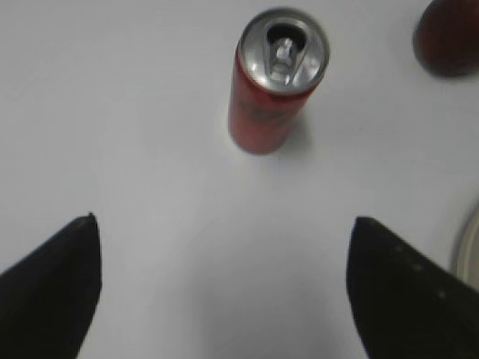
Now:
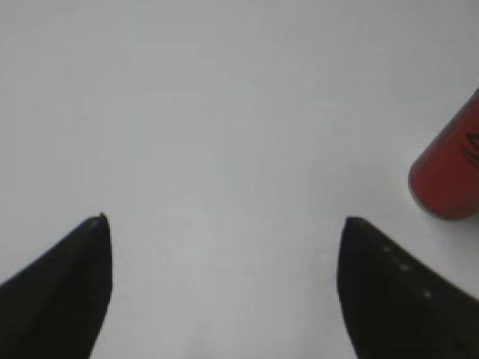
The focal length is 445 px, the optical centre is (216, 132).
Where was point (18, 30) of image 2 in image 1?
out of view
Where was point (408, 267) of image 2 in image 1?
on the gripper
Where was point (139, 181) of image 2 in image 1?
out of view
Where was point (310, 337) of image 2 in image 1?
out of view
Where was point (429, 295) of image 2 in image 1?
on the gripper
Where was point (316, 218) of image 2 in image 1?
out of view
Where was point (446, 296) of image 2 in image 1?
on the gripper
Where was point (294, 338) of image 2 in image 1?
out of view
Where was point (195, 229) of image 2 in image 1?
out of view
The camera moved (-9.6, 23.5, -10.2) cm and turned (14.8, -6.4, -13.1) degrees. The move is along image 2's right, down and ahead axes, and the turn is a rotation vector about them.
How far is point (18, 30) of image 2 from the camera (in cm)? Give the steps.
In image 1: out of view, so can't triangulate
Depth ≈ 42.4 cm
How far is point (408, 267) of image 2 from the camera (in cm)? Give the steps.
In image 1: it moves with the camera, so can't triangulate
Depth ≈ 9.1 cm
